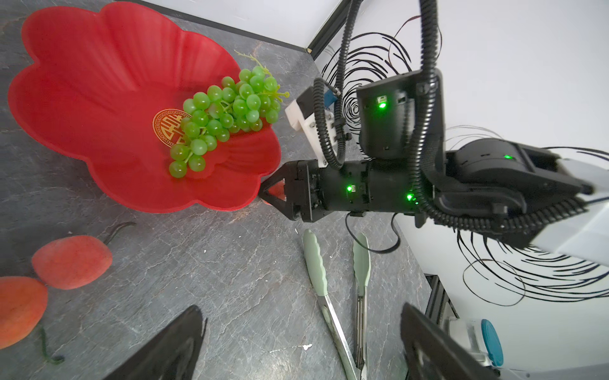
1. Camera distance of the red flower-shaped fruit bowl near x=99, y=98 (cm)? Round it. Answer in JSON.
{"answer_cm": 23}
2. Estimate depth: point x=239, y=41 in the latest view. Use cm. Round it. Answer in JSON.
{"answer_cm": 43}
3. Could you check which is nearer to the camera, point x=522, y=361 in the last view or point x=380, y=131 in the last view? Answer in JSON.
{"answer": "point x=380, y=131 in the last view"}
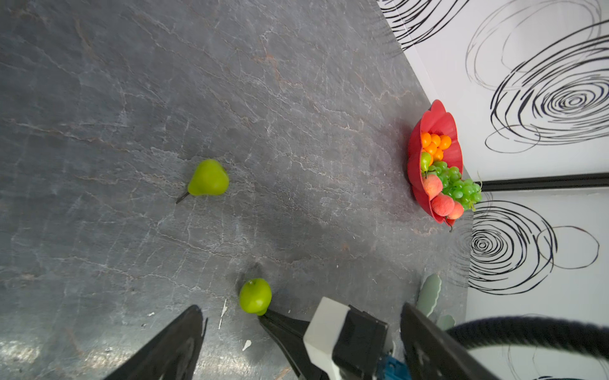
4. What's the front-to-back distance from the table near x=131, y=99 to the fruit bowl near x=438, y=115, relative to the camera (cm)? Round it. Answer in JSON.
{"answer_cm": 31}
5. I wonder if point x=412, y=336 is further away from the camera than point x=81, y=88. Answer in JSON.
{"answer": false}
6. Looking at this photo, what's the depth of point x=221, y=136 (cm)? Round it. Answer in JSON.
{"answer_cm": 21}
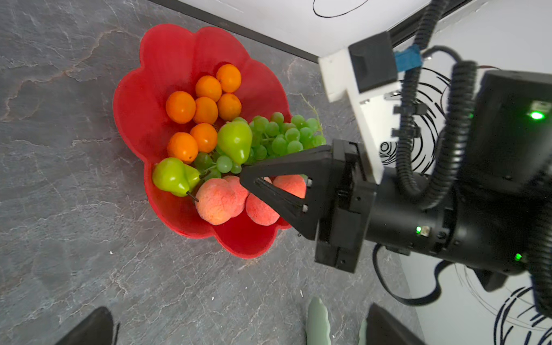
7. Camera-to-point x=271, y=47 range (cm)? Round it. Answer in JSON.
{"answer_cm": 49}
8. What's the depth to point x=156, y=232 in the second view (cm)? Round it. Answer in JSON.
{"answer_cm": 18}
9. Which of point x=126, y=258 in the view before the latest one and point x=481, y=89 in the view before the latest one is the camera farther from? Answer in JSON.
{"answer": "point x=481, y=89 in the view before the latest one"}
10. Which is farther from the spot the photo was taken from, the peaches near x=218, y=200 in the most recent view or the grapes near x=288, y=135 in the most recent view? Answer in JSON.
{"answer": "grapes"}
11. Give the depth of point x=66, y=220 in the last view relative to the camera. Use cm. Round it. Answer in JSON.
{"answer_cm": 21}
